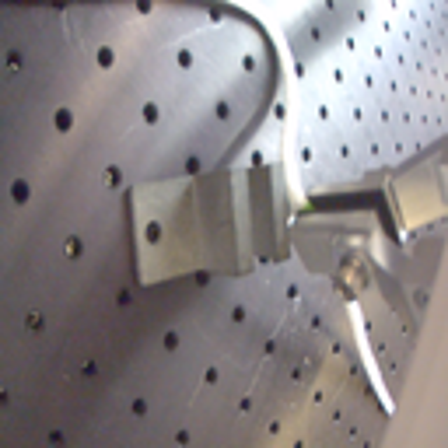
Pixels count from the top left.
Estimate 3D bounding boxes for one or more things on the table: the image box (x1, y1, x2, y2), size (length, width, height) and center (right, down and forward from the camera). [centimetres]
metal bracket: [130, 164, 290, 287]; [5.3, 2.8, 2.9]; [-0.5, 0.0, 13.8] cm

